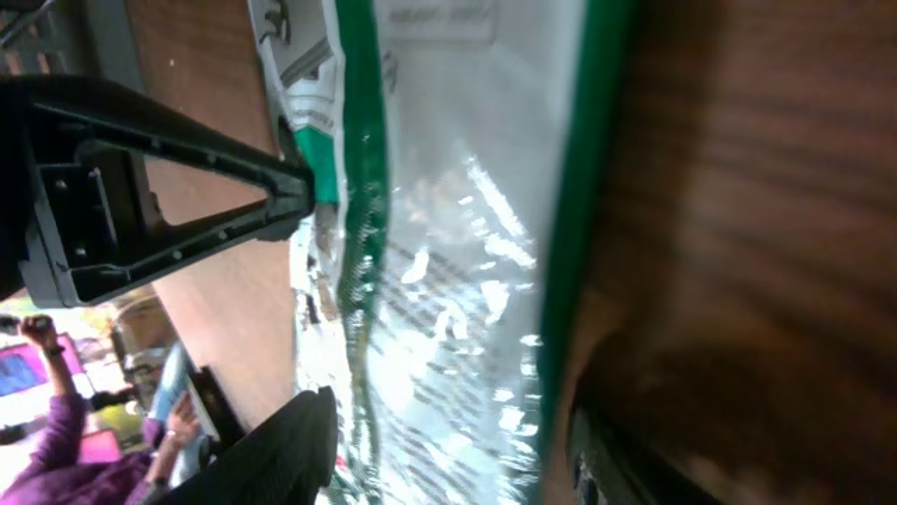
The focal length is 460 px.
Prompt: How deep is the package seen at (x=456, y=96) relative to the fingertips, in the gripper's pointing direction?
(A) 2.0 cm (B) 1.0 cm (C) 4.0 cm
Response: (A)

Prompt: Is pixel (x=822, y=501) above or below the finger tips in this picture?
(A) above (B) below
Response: (B)

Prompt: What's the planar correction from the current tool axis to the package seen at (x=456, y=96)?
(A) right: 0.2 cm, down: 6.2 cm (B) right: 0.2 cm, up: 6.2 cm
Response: (B)

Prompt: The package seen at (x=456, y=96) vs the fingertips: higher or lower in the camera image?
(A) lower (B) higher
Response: (B)

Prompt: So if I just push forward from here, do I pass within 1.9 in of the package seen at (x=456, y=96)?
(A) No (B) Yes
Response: (A)

